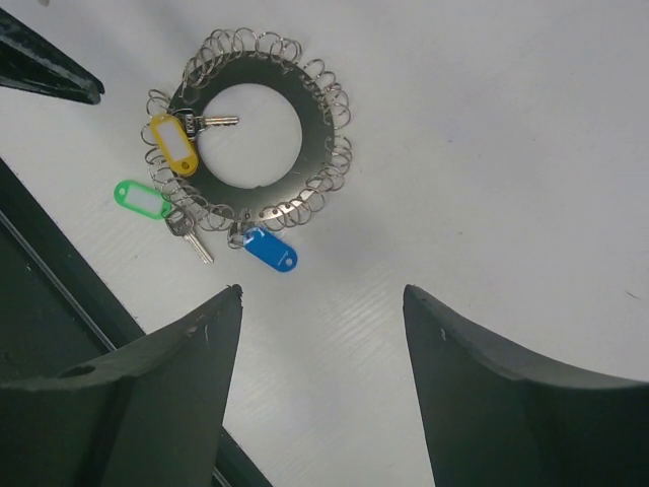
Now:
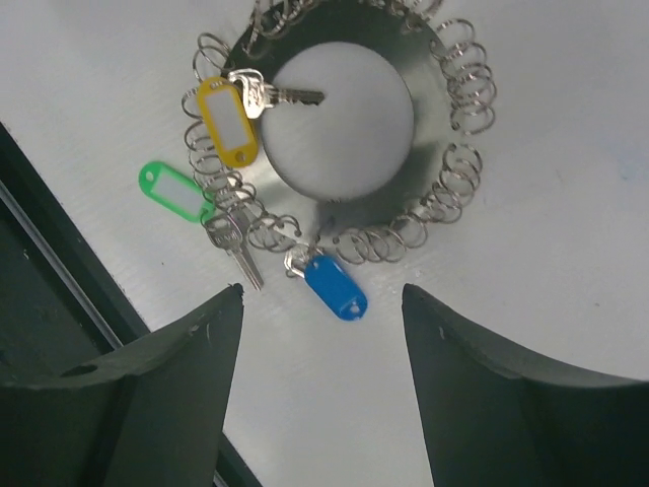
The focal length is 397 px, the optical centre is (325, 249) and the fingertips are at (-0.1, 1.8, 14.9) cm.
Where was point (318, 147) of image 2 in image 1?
[239, 152]
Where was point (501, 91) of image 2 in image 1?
[352, 98]
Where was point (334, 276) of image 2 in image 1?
[267, 241]
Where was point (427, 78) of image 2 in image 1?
[304, 98]
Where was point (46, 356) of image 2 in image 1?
[46, 352]
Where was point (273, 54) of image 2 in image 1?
[200, 97]
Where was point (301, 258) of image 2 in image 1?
[238, 232]
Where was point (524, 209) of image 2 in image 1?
[388, 172]
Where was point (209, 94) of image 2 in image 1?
[159, 124]
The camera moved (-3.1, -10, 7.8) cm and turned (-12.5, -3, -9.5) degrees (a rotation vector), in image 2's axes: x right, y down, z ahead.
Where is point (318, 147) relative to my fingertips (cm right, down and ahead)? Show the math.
In image 1: (239, 152)
Lens distortion: small
Corrected for the turn = (239, 152) rotated by (12.5, 3, 9.5) degrees = (280, 43)
Parallax in y = 43 - 147 = -104 px
Pixels from centre = 43 - 249 = -206 px
Depth = (focal length * move down - pixels from centre * move ahead) / parallax = (397 * (-10) - (-206) * 7.8) / (-104) = (-3970 - (-1606.8)) / (-104) = -2363.2 / (-104) = 22.7 cm
Right of the camera = (x - centre x) * depth / focal length = (318 - 325) * 22.7 / 397 = -0.4 cm
Down from the camera = (y - centre y) * depth / focal length = (147 - 249) * 22.7 / 397 = -5.8 cm
From the fingertips = (right, down, depth) - fingertips = (-0.4, -5.8, 22.7) - (-0.1, 1.8, 14.9) = (-0.3, -7.6, 7.8) cm
If I closed now, would that point be between the fingertips? no
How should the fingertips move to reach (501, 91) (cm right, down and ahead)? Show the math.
In image 1: (352, 98)
Lens distortion: small
Corrected for the turn = (352, 98) rotated by (12.5, 3, 9.5) degrees = (413, -4)
Parallax in y = -4 - 91 = -95 px
Pixels from centre = -4 - 249 = -253 px
Depth = (focal length * move down - pixels from centre * move ahead) / parallax = (397 * (-10) - (-253) * 7.8) / (-95) = (-3970 - (-1973.4)) / (-95) = -1996.6 / (-95) = 21.0 cm
Right of the camera = (x - centre x) * depth / focal length = (501 - 325) * 21.0 / 397 = 9.3 cm
Down from the camera = (y - centre y) * depth / focal length = (91 - 249) * 21.0 / 397 = -8.4 cm
From the fingertips = (right, down, depth) - fingertips = (9.3, -8.4, 21.0) - (-0.1, 1.8, 14.9) = (9.4, -10.2, 6.1) cm
If I closed now, would that point be between the fingertips? no
